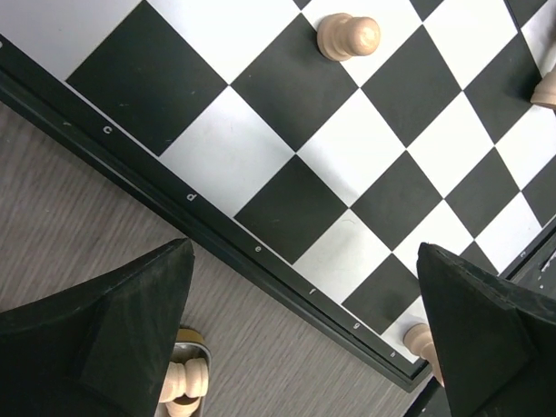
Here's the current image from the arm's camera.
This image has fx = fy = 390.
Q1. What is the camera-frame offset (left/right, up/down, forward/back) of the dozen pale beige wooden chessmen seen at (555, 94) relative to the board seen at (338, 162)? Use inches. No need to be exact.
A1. 4 inches right / 1 inch up / 1 inch forward

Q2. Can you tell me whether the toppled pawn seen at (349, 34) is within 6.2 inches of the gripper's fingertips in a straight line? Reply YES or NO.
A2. YES

